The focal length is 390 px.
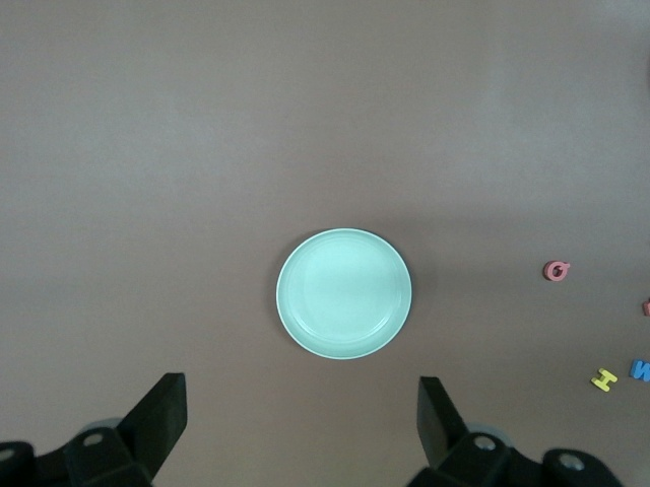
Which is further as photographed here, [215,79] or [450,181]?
[450,181]

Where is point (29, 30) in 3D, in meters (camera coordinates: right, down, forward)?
(-0.388, -0.282, 0.509)

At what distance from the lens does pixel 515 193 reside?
597 millimetres

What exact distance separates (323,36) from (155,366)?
0.543 m

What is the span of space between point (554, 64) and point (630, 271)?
0.354 metres

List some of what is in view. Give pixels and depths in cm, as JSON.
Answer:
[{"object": "mint plate", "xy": [343, 294], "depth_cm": 60.1}]

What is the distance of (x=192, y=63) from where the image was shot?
0.531 meters

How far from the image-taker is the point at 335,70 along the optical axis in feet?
1.793

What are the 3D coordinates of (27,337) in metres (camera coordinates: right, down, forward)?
(-0.443, 0.132, 0.575)

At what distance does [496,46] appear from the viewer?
0.558 m

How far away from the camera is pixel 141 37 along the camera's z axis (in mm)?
520

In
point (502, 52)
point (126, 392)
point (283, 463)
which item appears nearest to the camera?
point (502, 52)

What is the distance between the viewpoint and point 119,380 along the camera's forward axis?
598 millimetres

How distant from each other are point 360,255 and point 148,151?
334mm

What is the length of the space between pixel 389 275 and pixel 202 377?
0.330 metres

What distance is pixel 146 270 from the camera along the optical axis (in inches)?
22.56

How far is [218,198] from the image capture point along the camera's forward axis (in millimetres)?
563

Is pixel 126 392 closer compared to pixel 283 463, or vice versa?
pixel 126 392
